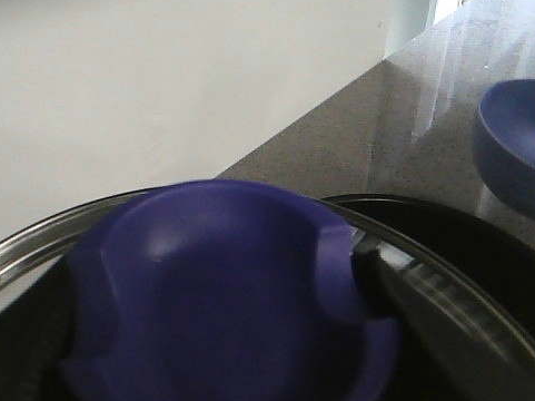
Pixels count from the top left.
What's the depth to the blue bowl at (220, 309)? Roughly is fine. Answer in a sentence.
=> The blue bowl at (220, 309) sits 10 centimetres from the camera.
